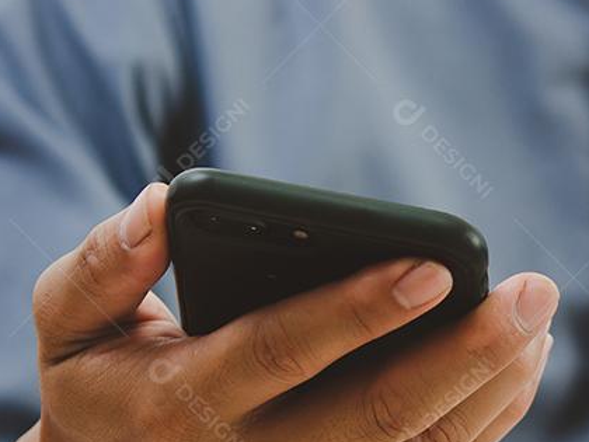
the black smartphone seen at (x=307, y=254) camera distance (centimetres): 51
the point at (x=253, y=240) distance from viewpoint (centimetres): 51
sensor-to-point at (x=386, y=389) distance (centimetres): 53
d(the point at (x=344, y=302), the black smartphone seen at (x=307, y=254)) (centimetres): 2
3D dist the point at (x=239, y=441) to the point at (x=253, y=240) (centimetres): 6
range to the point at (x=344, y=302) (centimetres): 50
